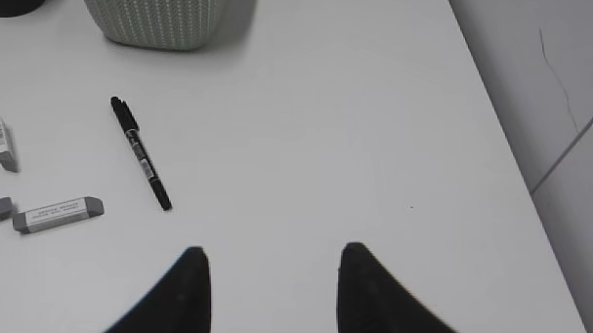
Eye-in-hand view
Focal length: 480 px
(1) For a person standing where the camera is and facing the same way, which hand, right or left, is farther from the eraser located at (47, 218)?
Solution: Right
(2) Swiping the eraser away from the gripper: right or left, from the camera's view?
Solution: Left
